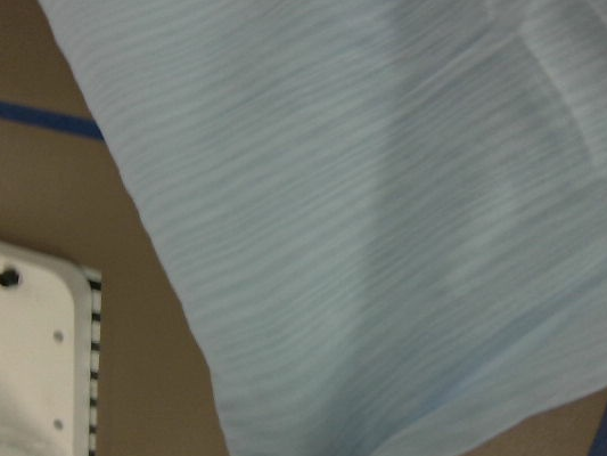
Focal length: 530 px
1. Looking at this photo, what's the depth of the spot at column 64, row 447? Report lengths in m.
~0.333 m
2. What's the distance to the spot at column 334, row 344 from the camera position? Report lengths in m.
~0.195 m
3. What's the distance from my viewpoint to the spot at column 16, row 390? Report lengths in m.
~0.333 m
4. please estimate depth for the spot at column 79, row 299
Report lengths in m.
~0.298 m
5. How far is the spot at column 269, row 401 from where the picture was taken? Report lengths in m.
~0.187 m
